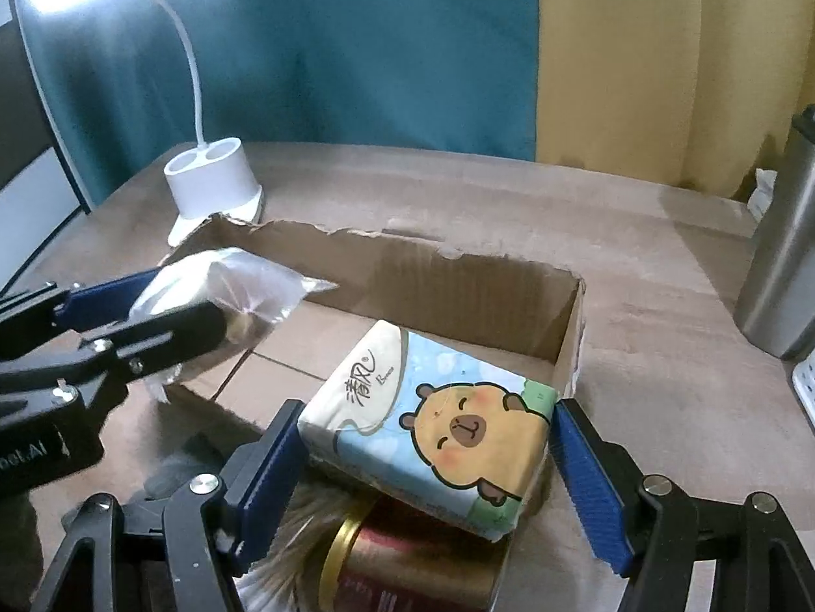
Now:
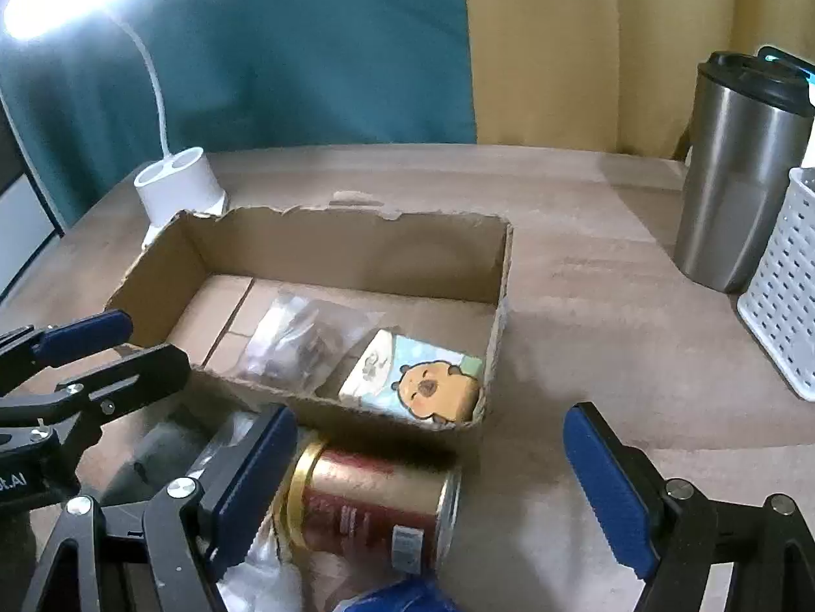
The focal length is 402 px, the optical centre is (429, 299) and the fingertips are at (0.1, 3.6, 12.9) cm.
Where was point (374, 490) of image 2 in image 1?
[418, 578]
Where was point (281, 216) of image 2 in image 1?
[326, 237]
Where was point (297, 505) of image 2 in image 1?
[332, 583]
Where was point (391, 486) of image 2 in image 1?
[437, 575]
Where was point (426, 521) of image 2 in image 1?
out of view
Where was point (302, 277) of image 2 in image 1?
[344, 304]
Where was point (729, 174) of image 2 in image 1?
[808, 241]
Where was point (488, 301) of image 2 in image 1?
[547, 358]
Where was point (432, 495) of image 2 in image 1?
[481, 590]
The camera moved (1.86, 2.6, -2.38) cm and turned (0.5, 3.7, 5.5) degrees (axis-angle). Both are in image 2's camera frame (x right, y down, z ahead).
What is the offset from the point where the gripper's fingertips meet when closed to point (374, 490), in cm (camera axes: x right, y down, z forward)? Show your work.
In image 1: (418, 578)
Lens distortion: too large to triangulate
Depth ≈ 13.8 cm
Right of the camera ≈ -2.1 cm
Down from the camera ≈ 7.2 cm
Offset = (right, down, depth) - fingertips = (-2.1, 7.2, 13.8) - (0.1, 3.6, 12.9) = (-2.2, 3.6, 0.9) cm
Between the fingers? no
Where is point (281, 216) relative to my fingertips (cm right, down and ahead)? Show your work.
In image 1: (326, 237)
Lens distortion: too large to triangulate
Depth ≈ 25.4 cm
Right of the camera ≈ -10.0 cm
Down from the camera ≈ -5.6 cm
Offset = (right, down, depth) - fingertips = (-10.0, -5.6, 25.4) - (0.1, 3.6, 12.9) = (-10.1, -9.2, 12.5) cm
Between the fingers? no
